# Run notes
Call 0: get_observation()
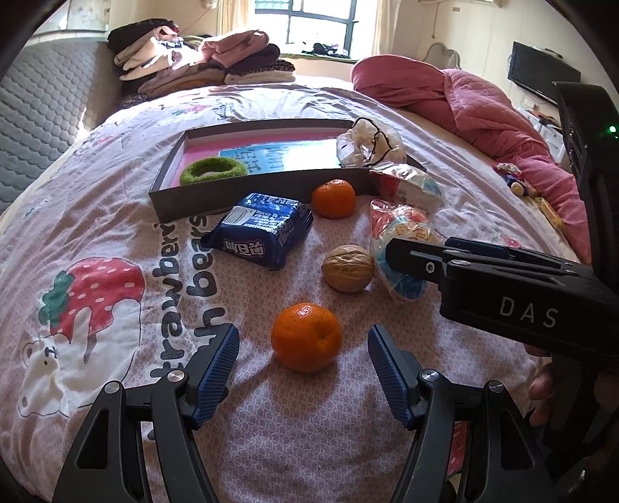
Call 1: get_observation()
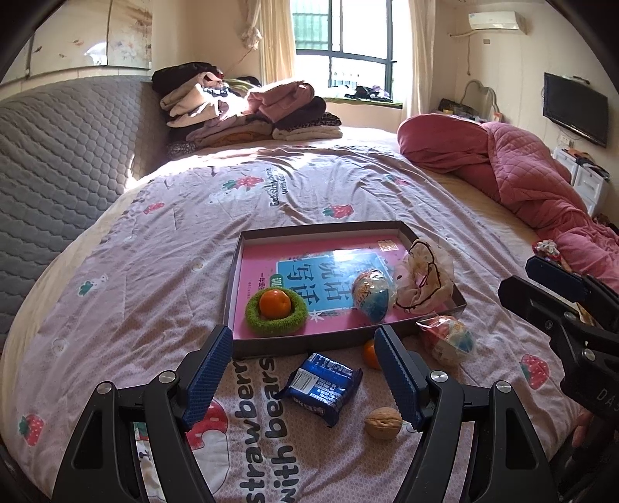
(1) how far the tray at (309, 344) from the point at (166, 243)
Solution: 35.7 centimetres
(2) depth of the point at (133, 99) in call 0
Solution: 76.8 centimetres
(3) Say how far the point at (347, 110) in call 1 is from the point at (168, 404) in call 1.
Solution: 307.7 centimetres
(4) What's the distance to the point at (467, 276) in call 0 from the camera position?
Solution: 6.5 centimetres
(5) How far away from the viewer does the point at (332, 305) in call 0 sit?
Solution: 15.3 centimetres
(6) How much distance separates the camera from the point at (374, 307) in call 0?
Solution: 15.5 centimetres
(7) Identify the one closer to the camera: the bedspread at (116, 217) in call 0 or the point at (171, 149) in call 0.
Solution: The bedspread at (116, 217) in call 0
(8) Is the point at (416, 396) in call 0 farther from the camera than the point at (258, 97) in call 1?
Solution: Nope
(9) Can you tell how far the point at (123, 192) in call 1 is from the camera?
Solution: 72.5 centimetres
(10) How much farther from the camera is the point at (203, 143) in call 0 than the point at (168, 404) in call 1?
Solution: 27.8 centimetres
